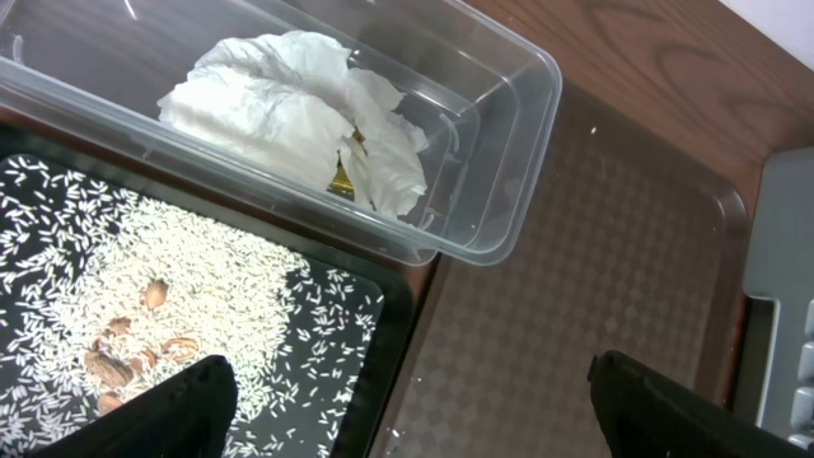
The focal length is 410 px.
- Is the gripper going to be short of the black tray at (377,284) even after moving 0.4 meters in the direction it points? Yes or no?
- No
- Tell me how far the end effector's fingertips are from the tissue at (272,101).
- 0.178 meters
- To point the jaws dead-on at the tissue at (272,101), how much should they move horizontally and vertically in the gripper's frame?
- Left by 0.073 meters, up by 0.037 meters
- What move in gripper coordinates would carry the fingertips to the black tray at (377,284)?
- Left by 0.024 meters, down by 0.095 meters, forward by 0.180 meters
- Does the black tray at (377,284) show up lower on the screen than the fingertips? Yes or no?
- No
